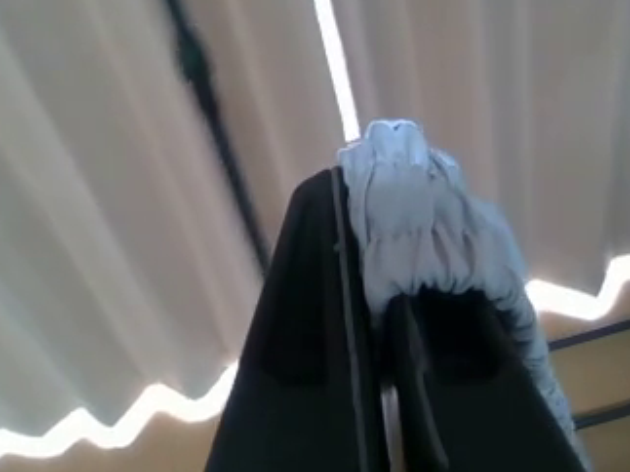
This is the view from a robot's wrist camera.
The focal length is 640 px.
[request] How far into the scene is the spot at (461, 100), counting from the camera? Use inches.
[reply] about 37.9 inches
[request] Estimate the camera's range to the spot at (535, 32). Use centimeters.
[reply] about 90.4 centimeters
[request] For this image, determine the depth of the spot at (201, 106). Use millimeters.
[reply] about 677 millimeters
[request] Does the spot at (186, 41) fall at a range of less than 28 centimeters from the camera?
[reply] nope
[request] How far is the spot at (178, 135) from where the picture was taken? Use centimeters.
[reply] about 94.7 centimeters
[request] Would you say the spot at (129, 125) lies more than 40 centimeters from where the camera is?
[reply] yep
